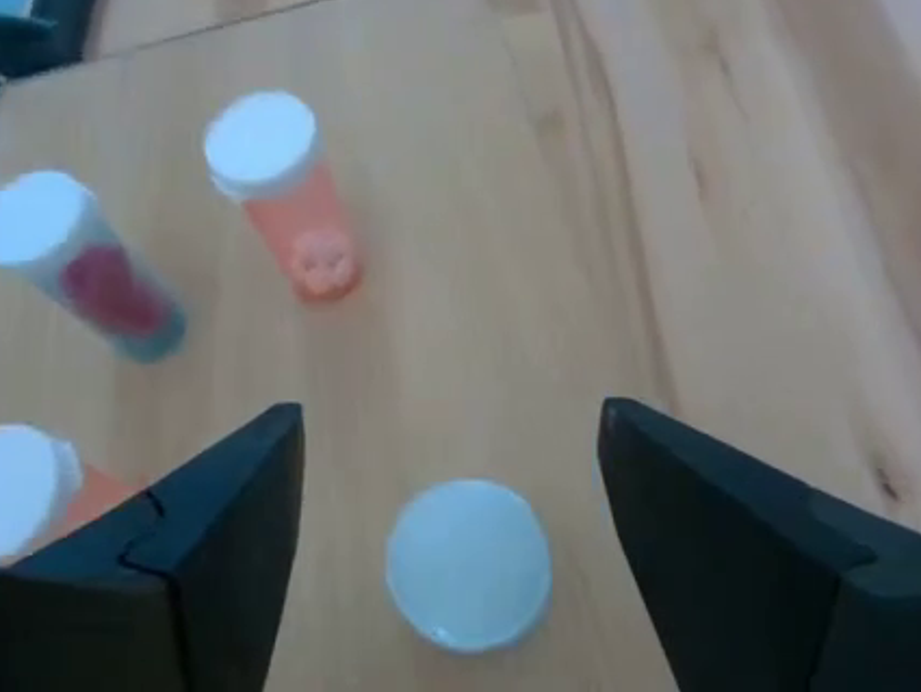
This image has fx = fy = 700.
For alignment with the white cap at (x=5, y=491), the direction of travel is left.
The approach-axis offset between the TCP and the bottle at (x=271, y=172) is 6 centimeters.
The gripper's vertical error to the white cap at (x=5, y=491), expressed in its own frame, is 2 centimeters down.
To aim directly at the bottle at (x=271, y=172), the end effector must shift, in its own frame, up.
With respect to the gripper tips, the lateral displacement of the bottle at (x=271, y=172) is 4 centimeters left.
